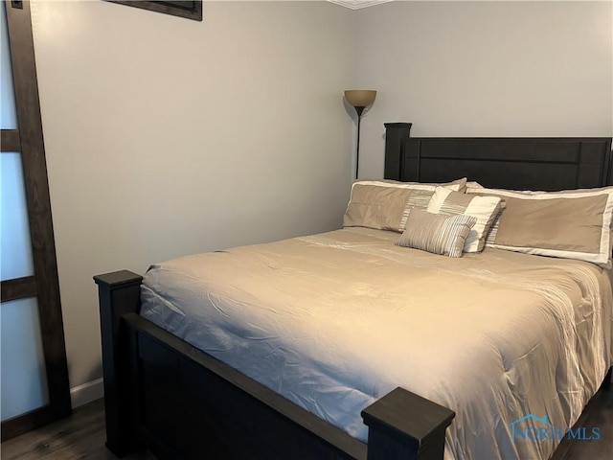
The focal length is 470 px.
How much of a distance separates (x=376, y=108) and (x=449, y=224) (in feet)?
5.07

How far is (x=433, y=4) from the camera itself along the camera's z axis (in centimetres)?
318

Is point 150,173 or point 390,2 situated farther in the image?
point 390,2

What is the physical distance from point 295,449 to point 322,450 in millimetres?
111

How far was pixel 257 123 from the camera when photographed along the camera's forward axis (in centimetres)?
306

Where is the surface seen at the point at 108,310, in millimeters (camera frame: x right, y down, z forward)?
(-813, 333, 1921)

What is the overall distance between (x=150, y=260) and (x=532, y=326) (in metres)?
1.95

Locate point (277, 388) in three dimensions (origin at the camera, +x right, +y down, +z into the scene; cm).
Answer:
(-9, 47, 139)

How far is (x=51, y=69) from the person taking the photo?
6.95ft

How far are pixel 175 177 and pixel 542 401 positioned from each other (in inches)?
82.2

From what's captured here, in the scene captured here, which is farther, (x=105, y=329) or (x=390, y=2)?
(x=390, y=2)

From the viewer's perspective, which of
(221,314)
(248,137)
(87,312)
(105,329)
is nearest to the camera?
(221,314)

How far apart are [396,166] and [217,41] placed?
4.88 ft

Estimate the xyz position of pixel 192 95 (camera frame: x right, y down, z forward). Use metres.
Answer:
(-0.66, -0.77, 2.69)

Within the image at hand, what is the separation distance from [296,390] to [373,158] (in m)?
2.63

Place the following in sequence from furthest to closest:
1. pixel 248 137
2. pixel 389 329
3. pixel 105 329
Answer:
pixel 248 137
pixel 105 329
pixel 389 329

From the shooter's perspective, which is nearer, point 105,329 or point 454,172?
point 105,329

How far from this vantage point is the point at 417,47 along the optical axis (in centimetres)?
330

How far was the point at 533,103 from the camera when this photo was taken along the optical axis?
283 cm

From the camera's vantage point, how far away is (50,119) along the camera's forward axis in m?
2.14

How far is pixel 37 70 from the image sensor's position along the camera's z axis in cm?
207

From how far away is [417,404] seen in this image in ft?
3.37

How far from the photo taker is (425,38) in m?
3.25
